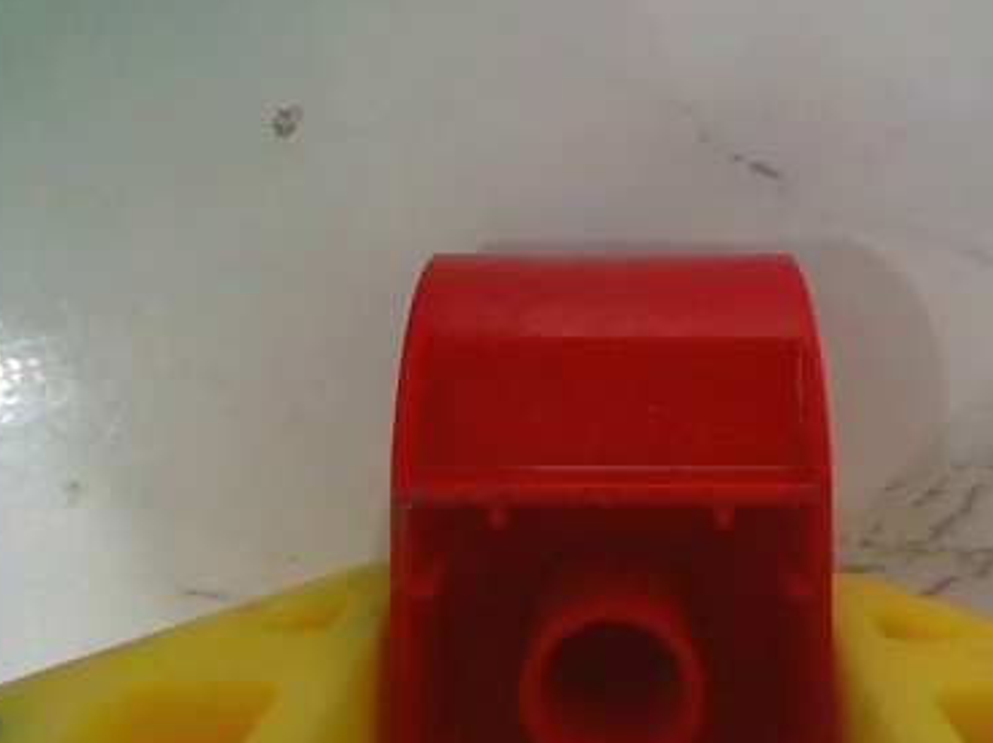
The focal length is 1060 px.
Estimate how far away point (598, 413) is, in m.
0.080
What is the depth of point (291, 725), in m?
0.064
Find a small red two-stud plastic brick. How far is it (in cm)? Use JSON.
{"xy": [609, 650], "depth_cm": 8.0}
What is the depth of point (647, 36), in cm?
9.8
